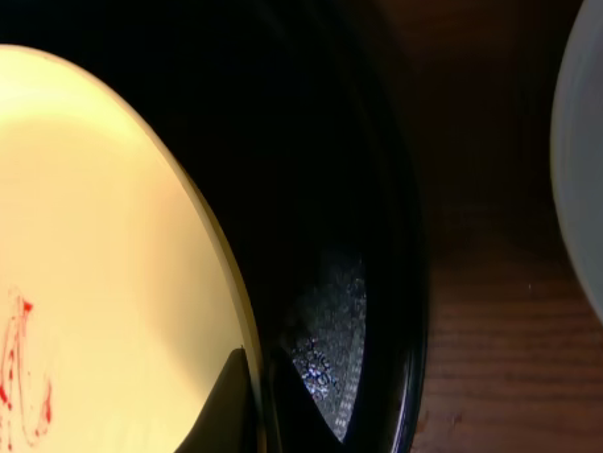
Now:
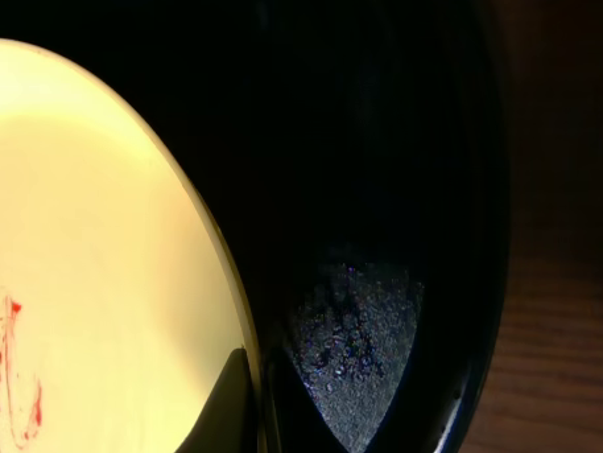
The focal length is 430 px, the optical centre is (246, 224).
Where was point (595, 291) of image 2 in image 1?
[527, 292]
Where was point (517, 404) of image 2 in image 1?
[471, 409]
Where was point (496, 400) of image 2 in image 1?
[451, 407]
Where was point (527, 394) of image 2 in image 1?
[478, 398]
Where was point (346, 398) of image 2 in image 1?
hidden
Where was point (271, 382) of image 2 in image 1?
on the gripper
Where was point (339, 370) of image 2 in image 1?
hidden
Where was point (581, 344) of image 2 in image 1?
[522, 344]
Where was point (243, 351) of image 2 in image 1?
on the gripper
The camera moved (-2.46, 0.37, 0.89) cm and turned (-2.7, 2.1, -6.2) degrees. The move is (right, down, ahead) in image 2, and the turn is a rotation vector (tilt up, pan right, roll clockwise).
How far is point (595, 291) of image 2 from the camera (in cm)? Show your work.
Match in image 1: (527, 292)
Lens distortion: small
With the camera's turn undone = (527, 292) rotated by (2.7, -2.1, 6.2) degrees = (495, 298)
Disparity in x = 495 - 595 = -100 px
Pixels from centre = 495 - 246 = 249 px
Depth = (focal length * move right - pixels from centre * move ahead) / disparity = (430 * (-2.46) - 249 * 0.89) / (-100) = (-1057.8 - 221.61) / (-100) = -1279.41 / (-100) = 12.8 cm
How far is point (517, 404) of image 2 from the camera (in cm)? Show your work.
Match in image 1: (471, 409)
Lens distortion: small
With the camera's turn undone = (471, 409) rotated by (2.7, -2.1, 6.2) degrees = (428, 404)
Disparity in x = 428 - 517 = -89 px
Pixels from centre = 428 - 246 = 182 px
Depth = (focal length * move right - pixels from centre * move ahead) / disparity = (430 * (-2.46) - 182 * 0.89) / (-89) = (-1057.8 - 161.98) / (-89) = -1219.78 / (-89) = 13.7 cm
